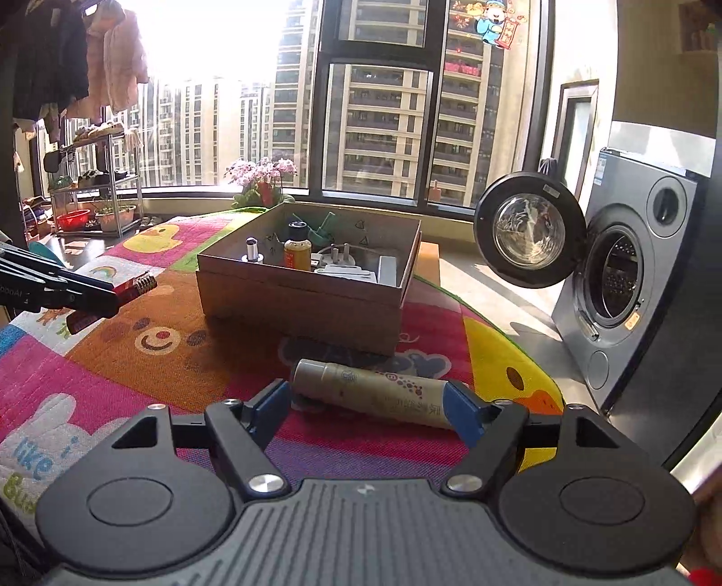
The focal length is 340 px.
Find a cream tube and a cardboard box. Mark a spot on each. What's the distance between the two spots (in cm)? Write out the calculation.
Cream tube: at (392, 395), depth ≈ 22.8 cm
Cardboard box: at (352, 314), depth ≈ 28.3 cm
Offset in the image plane ≈ 6.3 cm
Depth offset = 28.3 − 22.8 = 5.5 cm
Distance = √(offset in the image plane² + depth offset²) = √(6.3² + 5.5²) = 8.4 cm
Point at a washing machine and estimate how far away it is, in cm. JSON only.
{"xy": [622, 261], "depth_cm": 101.5}
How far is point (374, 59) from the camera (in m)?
1.612
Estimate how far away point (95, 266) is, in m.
0.391
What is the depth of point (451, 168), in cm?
199.4
